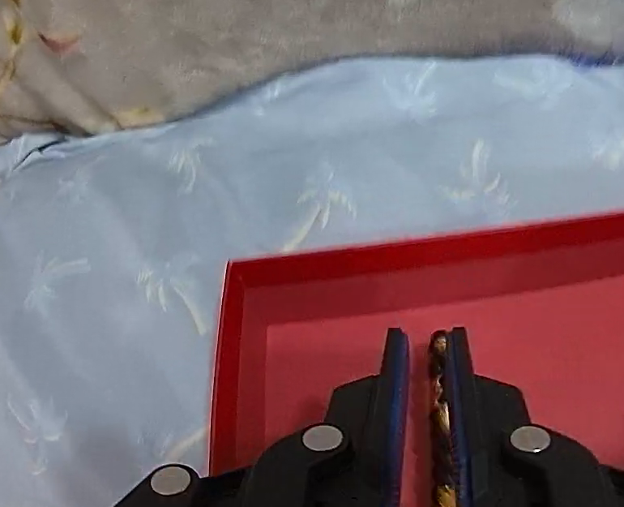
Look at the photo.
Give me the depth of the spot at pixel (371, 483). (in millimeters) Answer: Approximately 69 millimeters
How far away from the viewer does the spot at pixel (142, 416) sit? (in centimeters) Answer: Approximately 21.6 centimeters
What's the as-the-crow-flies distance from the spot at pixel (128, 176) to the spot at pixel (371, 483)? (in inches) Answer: Approximately 11.5 inches
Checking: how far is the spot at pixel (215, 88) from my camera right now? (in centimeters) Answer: Approximately 34.7 centimeters
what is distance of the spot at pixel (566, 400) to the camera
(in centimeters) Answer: Approximately 18.2 centimeters
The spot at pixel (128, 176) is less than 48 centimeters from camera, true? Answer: Yep
